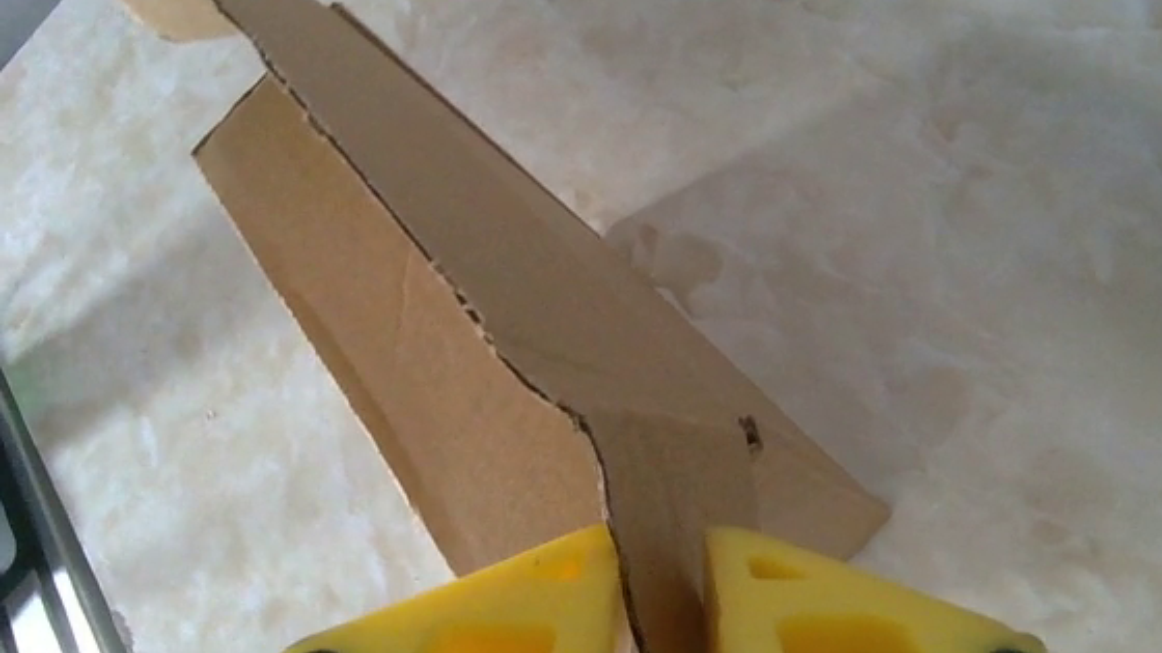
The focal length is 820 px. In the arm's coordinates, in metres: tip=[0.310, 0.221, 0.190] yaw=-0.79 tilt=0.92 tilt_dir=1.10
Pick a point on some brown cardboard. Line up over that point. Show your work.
Brown cardboard: at (546, 322)
Where the gripper would land: (669, 567)
Offset right in the image ≈ -0.011 m
Offset up in the image ≈ 0.027 m
Image right, in the arm's axes = (cos(yaw), sin(yaw)) = (cos(-0.79), sin(-0.79)) = (0.704, -0.710)
Image up, in the arm's axes = (-sin(yaw), cos(yaw)) = (0.710, 0.704)
Move = offset right × image right + offset up × image up = -0.011 × (0.704, -0.710) + 0.027 × (0.710, 0.704) = (0.011, 0.027) m
Goal = tip + move = (0.310, 0.221) + (0.011, 0.027) = (0.321, 0.248) m
Length of the move = √(0.011² + 0.027²) = 0.029 m
Lined up already (within 0.02 m)? 0.029 ≥ 0.02, so no
